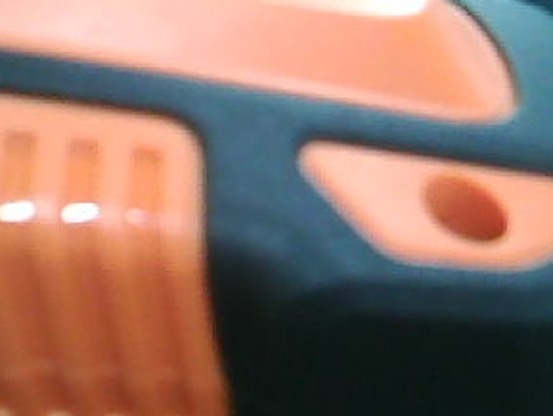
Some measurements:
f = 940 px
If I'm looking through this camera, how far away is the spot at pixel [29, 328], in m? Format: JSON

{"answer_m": 0.063}

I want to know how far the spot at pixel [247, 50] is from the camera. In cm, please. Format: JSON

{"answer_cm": 7.0}

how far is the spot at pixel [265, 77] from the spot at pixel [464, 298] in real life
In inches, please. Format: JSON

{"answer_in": 0.8}

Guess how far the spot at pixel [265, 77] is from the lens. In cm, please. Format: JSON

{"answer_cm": 6.8}

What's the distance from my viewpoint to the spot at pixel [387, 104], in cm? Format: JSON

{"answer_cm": 6.9}

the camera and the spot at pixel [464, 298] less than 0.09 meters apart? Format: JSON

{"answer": true}

